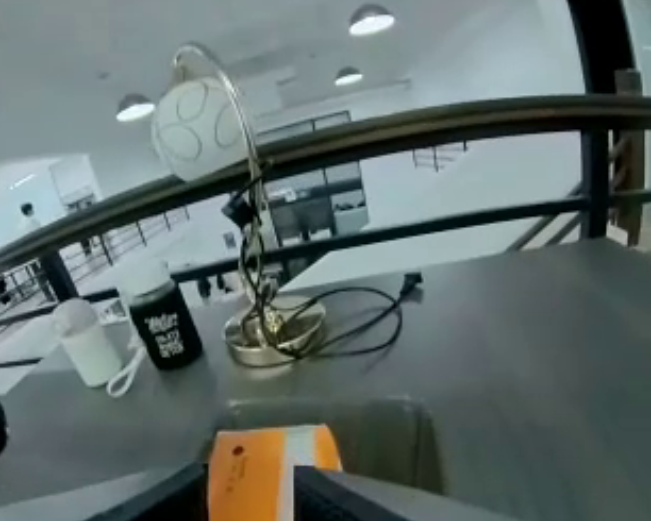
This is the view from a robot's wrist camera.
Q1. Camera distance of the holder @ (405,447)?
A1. about 24.6 cm

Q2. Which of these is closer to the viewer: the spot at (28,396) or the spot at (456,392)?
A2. the spot at (456,392)

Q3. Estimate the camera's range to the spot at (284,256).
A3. about 71.2 cm

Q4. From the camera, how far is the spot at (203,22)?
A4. about 362.8 cm

